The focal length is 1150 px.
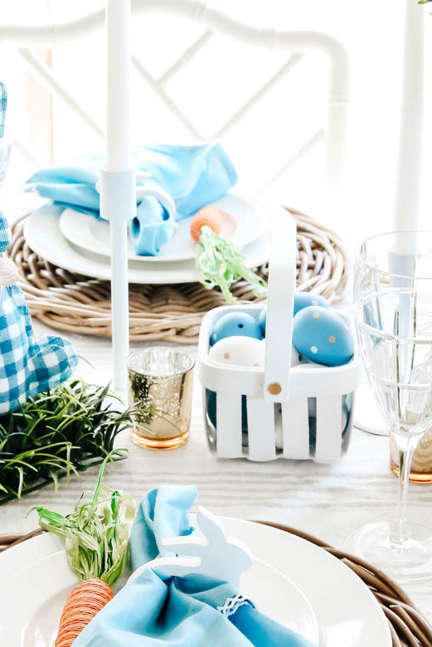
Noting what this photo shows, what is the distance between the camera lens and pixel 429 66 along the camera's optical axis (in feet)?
10.7

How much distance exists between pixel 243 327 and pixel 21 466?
0.24m

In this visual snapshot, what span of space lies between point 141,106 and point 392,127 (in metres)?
0.73

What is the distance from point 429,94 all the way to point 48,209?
6.94 feet

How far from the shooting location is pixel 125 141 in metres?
1.02

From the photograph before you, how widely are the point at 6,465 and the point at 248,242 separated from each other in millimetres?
476

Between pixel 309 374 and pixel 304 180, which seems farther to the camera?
pixel 304 180

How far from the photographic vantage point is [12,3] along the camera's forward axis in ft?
10.3

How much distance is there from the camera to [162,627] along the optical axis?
27.3 inches

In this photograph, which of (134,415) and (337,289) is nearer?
(134,415)

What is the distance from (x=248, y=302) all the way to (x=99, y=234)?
0.22 metres

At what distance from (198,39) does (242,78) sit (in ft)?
4.69

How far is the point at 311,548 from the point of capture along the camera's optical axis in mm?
812

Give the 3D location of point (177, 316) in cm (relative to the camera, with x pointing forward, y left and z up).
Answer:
(122, 4, 1)

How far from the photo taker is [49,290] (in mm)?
1274

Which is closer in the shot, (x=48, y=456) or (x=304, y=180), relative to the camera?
(x=48, y=456)

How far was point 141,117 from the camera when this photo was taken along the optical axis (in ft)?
9.16

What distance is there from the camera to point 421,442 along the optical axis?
0.97m

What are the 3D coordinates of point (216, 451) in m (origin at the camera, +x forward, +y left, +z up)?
(1.01, 0.00, -0.11)

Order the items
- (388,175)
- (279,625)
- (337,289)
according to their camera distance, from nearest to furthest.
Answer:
(279,625), (337,289), (388,175)

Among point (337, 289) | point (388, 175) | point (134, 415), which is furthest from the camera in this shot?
point (388, 175)

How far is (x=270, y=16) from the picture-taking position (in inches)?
120

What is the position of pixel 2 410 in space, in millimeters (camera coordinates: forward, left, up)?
(1015, 191, -78)
